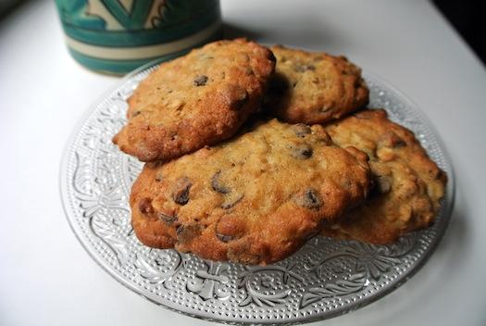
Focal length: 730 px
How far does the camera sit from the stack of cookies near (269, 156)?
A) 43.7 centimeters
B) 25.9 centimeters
B)
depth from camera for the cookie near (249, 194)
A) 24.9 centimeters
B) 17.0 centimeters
A)
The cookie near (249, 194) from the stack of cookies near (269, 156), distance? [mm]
18 millimeters
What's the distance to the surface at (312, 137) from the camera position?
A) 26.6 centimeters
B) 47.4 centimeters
A)
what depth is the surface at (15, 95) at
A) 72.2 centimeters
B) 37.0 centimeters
B)
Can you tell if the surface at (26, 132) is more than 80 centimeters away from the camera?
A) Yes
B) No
B)
